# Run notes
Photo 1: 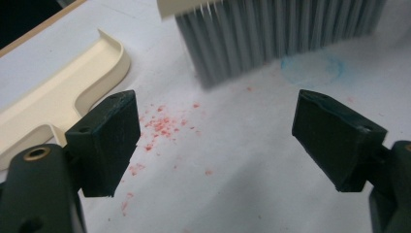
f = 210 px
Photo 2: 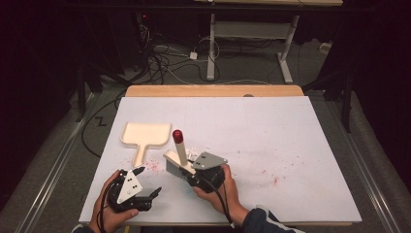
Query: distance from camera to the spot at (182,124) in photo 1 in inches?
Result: 6.7
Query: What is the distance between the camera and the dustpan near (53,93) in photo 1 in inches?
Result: 9.3
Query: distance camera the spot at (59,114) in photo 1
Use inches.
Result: 8.4
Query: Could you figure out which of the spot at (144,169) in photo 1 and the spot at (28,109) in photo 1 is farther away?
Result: spot at (28,109) in photo 1
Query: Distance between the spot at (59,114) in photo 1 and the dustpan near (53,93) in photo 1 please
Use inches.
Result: 1.6
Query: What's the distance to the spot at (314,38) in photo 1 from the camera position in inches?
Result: 6.8
